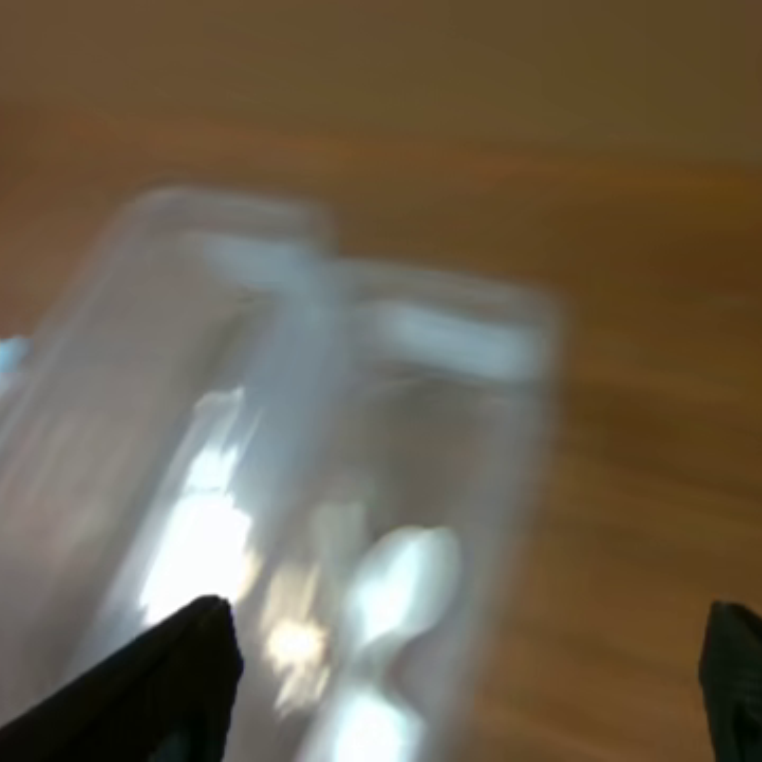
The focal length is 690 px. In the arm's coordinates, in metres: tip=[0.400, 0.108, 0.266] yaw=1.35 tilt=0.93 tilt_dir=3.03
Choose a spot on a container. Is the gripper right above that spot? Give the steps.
Container: pixel (274, 405)
Going straight down, the gripper lands at: (551, 713)
Offset right in the picture: about -0.172 m
Offset up in the picture: about 0.184 m
Picture right, in the arm's axes = (cos(yaw), sin(yaw)) = (cos(1.35), sin(1.35)) = (0.219, 0.976)
Picture up, in the arm's axes = (-sin(yaw), cos(yaw)) = (-0.976, 0.219)
Move = offset right * picture right + offset up * picture up = -0.172 * (0.219, 0.976) + 0.184 * (-0.976, 0.219) = (-0.217, -0.128) m
Target = tip + move = (0.400, 0.108) + (-0.217, -0.128) = (0.183, -0.020) m
Distance to move = sqrt((-0.217)^2 + (-0.128)^2) = 0.252 m
Lined up (within 0.02 m)? 0.252 >= 0.02, so no
